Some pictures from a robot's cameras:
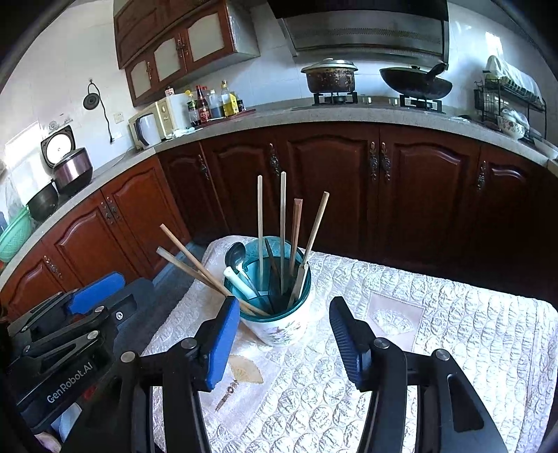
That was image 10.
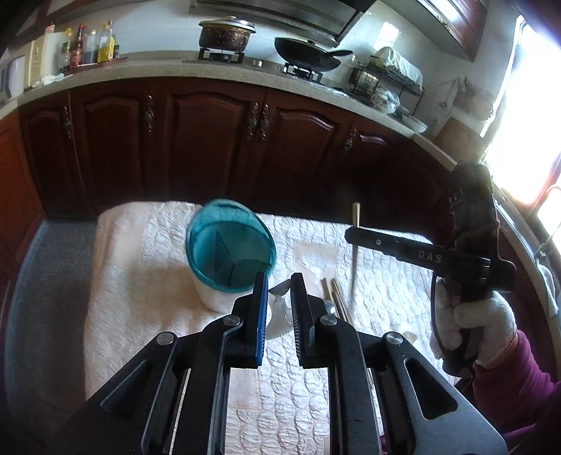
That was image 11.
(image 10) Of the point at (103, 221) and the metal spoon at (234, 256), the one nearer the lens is the metal spoon at (234, 256).
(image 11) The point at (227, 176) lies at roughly 90.4 cm from the camera.
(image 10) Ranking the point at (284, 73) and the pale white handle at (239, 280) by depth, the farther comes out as the point at (284, 73).
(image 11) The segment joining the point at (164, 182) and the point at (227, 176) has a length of 28.7 cm.
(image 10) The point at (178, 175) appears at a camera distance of 110.3 cm.
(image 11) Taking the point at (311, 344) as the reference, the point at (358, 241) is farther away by 13.2 cm.
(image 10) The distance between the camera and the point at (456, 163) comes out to 53.0 cm.
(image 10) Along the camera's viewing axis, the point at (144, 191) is 104.1 cm out.
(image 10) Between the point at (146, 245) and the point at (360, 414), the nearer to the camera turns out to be the point at (360, 414).
